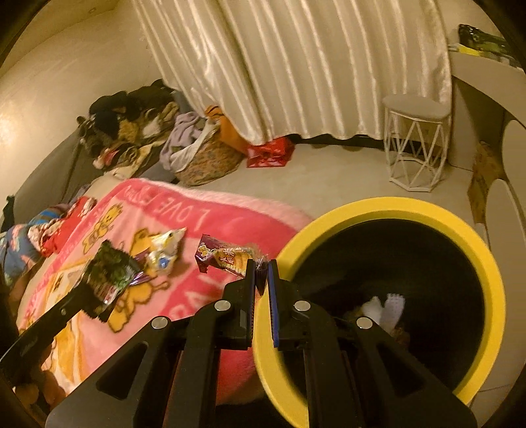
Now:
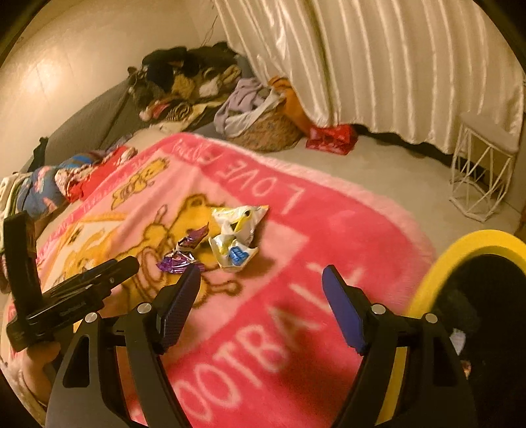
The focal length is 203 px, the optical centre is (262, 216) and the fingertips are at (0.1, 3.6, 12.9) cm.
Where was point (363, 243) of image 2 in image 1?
[246, 237]
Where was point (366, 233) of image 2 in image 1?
[249, 230]
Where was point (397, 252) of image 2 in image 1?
[277, 238]
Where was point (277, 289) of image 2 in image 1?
[191, 280]
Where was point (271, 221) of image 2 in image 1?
[188, 237]
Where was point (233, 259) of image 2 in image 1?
[162, 265]
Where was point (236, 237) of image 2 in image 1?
[163, 252]
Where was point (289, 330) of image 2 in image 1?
[198, 303]
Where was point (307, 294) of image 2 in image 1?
[209, 279]
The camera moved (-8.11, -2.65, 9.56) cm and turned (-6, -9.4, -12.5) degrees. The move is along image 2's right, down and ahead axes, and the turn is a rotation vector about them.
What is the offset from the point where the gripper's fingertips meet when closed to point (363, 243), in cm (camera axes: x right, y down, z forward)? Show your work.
Same point in image 1: (246, 237)
Lens distortion: too large to triangulate
Depth ≈ 18.4 cm
Right of the camera ≈ 10.2 cm
Down from the camera ≈ 2.8 cm
Offset = (right, down, depth) - fingertips = (10.2, 2.8, 18.4) - (0.1, 3.6, 12.9) = (10.1, -0.8, 5.5) cm
Would closing now pinch that exact spot? no
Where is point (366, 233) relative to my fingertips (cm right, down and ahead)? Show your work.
Same point in image 1: (249, 230)
Lens distortion: too large to triangulate
Depth ≈ 19.1 cm
Right of the camera ≈ 11.0 cm
Down from the camera ≈ 1.9 cm
Offset = (right, down, depth) - fingertips = (11.0, 1.9, 19.1) - (0.1, 3.6, 12.9) = (10.9, -1.7, 6.2) cm
Would closing now pinch that exact spot? no
